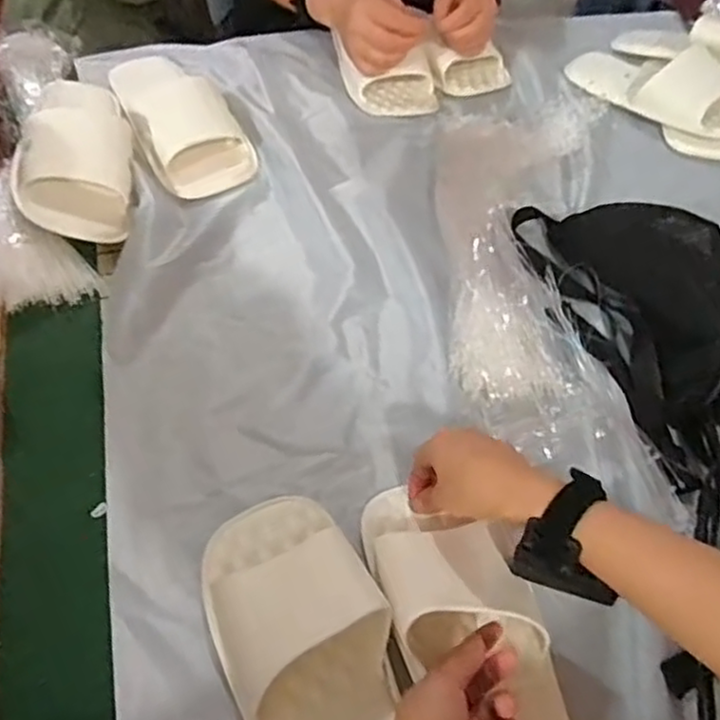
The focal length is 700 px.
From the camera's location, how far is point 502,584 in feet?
1.543

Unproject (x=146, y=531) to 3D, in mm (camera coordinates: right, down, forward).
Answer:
(-161, 130, 524)

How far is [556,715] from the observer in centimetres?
45.1

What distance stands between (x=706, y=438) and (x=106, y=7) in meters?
1.840

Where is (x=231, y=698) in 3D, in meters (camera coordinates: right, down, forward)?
(-0.086, 0.227, 0.456)

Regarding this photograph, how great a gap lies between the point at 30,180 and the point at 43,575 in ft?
1.260

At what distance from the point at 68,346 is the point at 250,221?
0.741 feet

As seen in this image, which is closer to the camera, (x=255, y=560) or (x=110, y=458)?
(x=255, y=560)

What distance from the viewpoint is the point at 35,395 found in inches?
23.77

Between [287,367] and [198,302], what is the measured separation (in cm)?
10.9

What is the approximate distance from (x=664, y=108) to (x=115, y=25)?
1.500 m

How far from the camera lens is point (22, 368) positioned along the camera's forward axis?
0.618 metres

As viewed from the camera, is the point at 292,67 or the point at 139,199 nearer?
the point at 139,199

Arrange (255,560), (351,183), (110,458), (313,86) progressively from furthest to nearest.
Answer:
1. (313,86)
2. (351,183)
3. (110,458)
4. (255,560)

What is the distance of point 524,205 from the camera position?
77.0 cm

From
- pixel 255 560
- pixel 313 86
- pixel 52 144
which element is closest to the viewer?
pixel 255 560

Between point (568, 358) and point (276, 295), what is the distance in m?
0.277

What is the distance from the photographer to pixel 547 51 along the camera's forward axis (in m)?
1.014

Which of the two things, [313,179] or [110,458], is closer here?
[110,458]

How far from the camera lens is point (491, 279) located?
659 millimetres

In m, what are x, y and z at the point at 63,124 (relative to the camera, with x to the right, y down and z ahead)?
(-0.304, -0.239, 0.744)

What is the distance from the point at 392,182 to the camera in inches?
31.38

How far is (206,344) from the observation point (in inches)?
24.95
